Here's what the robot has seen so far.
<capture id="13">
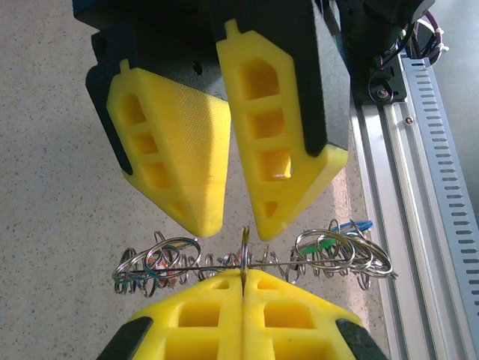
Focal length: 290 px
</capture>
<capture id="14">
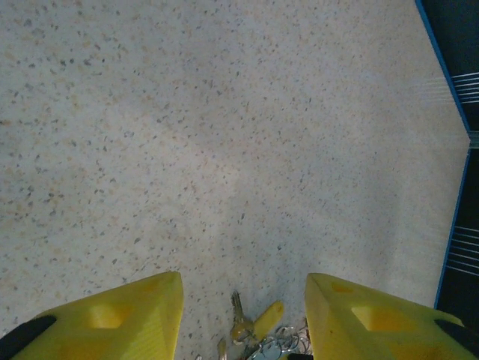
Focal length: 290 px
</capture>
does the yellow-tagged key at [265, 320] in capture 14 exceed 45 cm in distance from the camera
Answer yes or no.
no
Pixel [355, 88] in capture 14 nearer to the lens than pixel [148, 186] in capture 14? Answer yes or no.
no
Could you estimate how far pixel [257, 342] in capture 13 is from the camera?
5.5 cm, roughly.
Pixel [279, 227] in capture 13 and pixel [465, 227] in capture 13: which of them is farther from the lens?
Farther: pixel [465, 227] in capture 13
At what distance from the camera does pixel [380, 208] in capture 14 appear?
I'd say 44.5 cm.
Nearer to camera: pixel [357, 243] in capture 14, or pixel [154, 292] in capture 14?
The closer one is pixel [154, 292] in capture 14.
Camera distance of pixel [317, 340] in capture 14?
It's roughly 7.9 cm from the lens.
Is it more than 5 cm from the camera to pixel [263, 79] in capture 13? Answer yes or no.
yes
